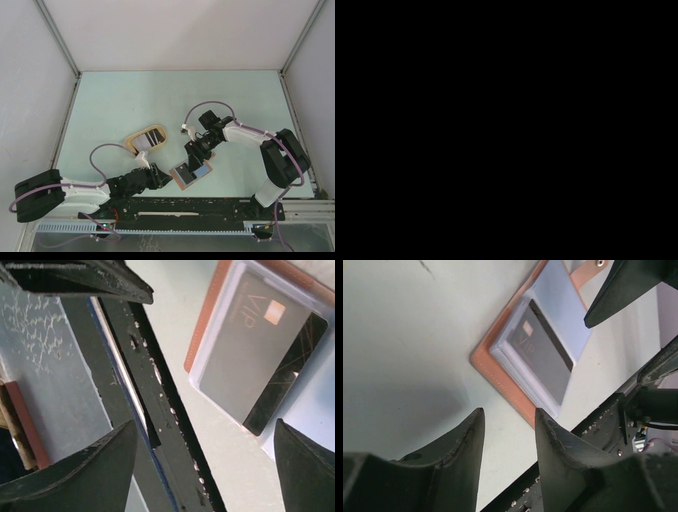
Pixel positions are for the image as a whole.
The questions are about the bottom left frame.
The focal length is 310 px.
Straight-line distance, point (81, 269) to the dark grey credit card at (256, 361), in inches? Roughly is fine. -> 4
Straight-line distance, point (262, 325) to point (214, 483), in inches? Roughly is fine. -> 6
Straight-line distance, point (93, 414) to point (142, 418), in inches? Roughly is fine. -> 4
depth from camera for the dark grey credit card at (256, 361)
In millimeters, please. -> 170
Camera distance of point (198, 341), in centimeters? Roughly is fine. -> 22
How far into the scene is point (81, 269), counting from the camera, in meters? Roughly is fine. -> 0.18
